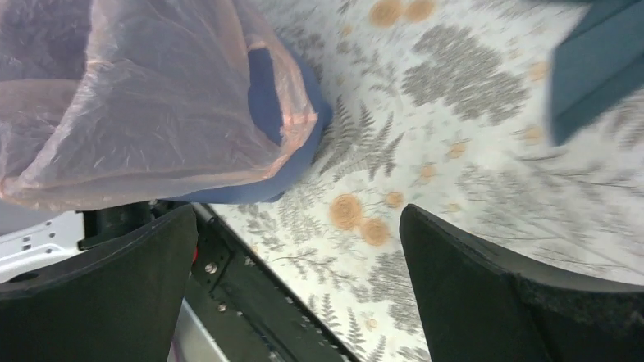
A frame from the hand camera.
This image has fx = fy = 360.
Input: How far ahead of the fingertips, in the direction they point, is the bag seen at (x=136, y=92)? In meters, please. Number only.
Output: 0.090
Input: What's the left-right separation from the fingertips to the bag seen at (x=136, y=92)? In meters, please.
Output: 0.097 to the left
